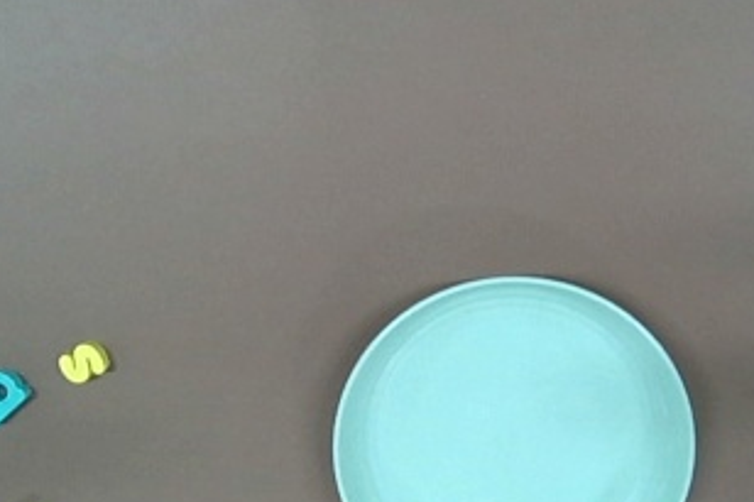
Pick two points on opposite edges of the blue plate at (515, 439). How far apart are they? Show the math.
Real size: about 19.6 cm
Edges: (336, 446), (694, 446)
Apparent size = 694 - 336 = 358 px
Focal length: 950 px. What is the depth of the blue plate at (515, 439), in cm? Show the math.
Distance from the camera = focal length * real size / apparent size = 950 * 19.6 / 358 = 52.0 cm
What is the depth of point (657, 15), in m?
0.49
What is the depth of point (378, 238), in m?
0.52
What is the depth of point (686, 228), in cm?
51.5
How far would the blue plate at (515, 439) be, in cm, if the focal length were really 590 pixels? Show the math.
Distance from the camera = focal length * real size / apparent size = 590 * 19.6 / 358 = 32.3 cm
